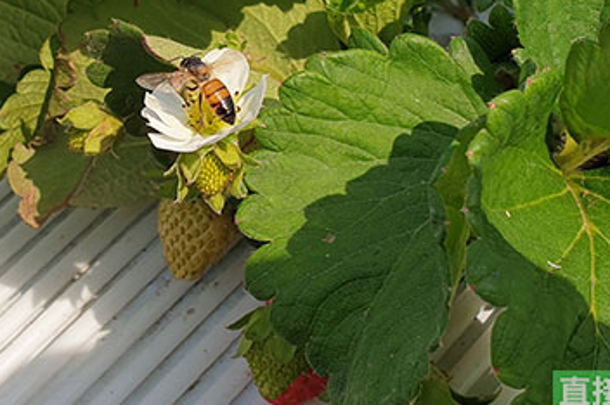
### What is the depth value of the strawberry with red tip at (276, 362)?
35.2 centimeters.

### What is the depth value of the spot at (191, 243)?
38.1 centimeters.

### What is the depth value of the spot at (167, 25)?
35.7 centimeters.

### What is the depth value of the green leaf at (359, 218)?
31.7 centimeters.

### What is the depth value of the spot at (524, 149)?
30.0 centimeters.

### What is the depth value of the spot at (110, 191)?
38.9 centimeters.

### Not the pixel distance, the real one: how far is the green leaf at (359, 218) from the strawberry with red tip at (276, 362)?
4.7 centimeters.

